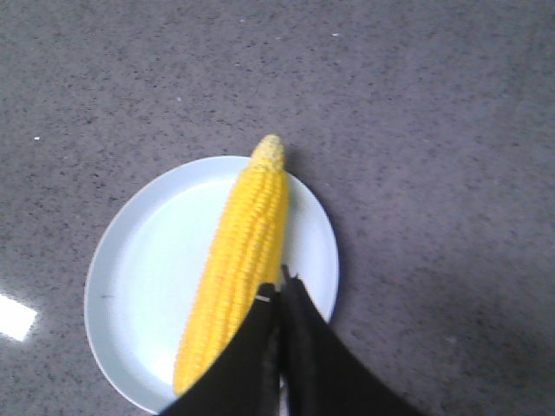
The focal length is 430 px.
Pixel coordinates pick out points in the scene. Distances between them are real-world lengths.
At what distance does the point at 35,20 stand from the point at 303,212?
0.404 m

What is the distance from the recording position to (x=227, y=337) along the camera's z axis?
0.250 meters

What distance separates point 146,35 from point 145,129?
115mm

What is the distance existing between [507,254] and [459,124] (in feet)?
0.331

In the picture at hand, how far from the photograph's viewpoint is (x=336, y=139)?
336 millimetres

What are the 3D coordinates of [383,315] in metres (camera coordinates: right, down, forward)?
(0.071, 0.077, 0.278)

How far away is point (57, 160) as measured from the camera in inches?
15.58

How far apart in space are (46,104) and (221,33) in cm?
18.8

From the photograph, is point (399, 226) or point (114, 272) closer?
point (399, 226)

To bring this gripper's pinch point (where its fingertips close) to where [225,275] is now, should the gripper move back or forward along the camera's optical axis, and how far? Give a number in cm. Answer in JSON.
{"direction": "forward", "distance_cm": 14.6}

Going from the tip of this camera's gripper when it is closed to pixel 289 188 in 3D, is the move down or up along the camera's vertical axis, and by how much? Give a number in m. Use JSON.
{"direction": "up", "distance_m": 0.039}

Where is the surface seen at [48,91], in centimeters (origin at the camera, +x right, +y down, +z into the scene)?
(-22.9, -10.8, 43.5)

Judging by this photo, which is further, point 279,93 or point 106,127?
point 106,127

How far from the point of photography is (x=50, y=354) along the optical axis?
321 millimetres

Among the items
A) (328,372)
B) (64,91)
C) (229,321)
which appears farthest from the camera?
(64,91)

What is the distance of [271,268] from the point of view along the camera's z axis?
271 mm

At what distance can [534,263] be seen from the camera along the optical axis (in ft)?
0.886

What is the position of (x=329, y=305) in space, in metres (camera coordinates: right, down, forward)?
(0.035, 0.068, 0.269)

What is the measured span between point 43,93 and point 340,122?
30.4 centimetres

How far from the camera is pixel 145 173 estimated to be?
36.7 centimetres

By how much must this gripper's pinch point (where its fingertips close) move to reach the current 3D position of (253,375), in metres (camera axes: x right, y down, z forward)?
(-0.007, -0.002, -0.045)

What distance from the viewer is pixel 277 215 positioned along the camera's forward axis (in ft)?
0.915

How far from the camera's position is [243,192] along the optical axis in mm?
282

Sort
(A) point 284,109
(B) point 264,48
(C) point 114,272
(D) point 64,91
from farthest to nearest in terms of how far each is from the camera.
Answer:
(D) point 64,91 → (B) point 264,48 → (A) point 284,109 → (C) point 114,272

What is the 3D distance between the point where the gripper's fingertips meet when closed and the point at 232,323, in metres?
0.145

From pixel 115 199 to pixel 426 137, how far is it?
25.6 cm

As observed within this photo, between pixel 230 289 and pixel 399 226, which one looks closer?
pixel 230 289
